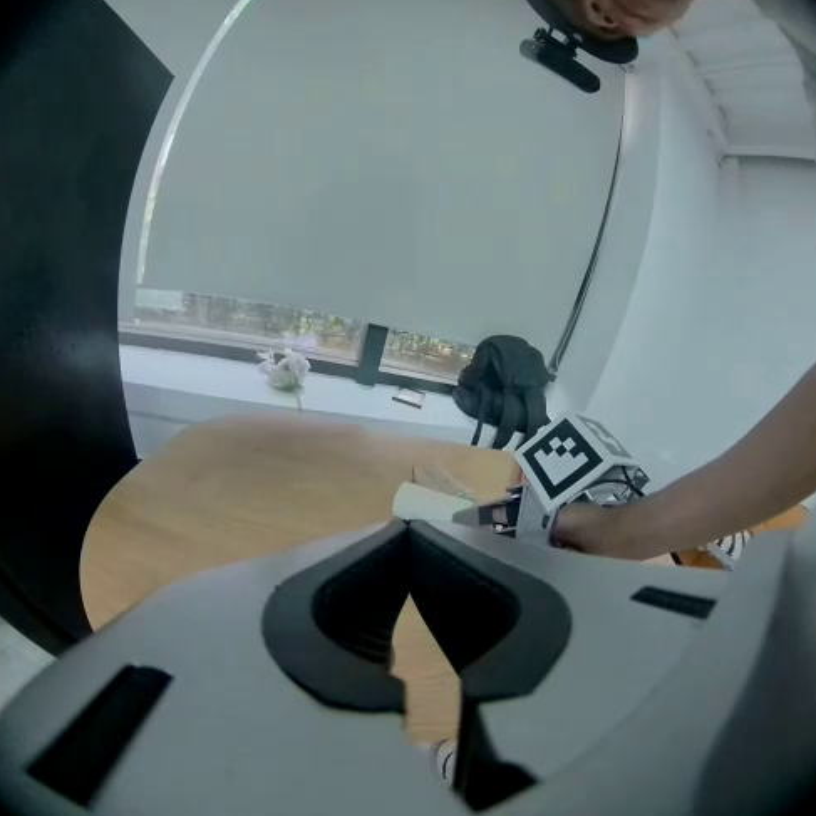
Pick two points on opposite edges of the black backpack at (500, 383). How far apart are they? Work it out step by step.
Real size ≈ 35.5 cm
Edge pixels: (484, 340), (518, 429)
Apparent size = √((518 - 484)² + (429 - 340)²) = 95 px
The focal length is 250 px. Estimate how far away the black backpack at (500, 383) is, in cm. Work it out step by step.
Depth = focal length × real size / apparent size = 250 × 35.5 / 95 = 93.4 cm
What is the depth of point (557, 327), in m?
1.05
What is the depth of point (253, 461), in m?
0.34
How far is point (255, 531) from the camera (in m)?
0.24
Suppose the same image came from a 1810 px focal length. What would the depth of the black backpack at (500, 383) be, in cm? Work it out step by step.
Depth = focal length × real size / apparent size = 1810 × 35.5 / 95 = 676.4 cm
